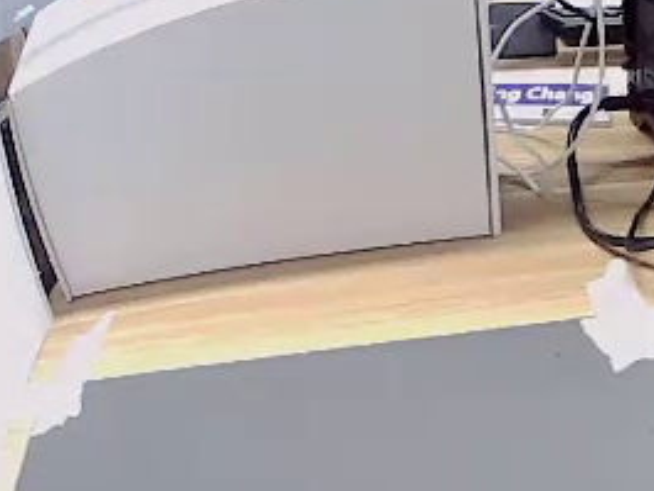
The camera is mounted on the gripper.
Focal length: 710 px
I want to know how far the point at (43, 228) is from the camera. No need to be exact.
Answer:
476mm
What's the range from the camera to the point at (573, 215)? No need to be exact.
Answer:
456mm
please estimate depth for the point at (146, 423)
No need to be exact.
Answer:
374mm
